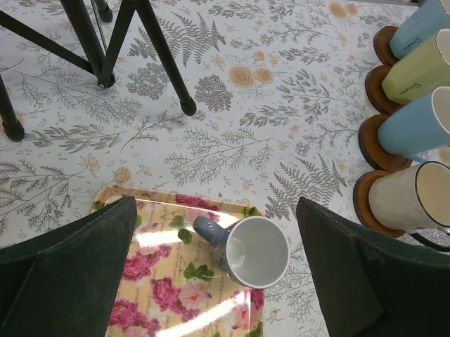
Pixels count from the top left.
**How far off are the gripper fingertips from the coaster at x=366, y=217? Use m. Roughly is fine. Digits only.**
0.35

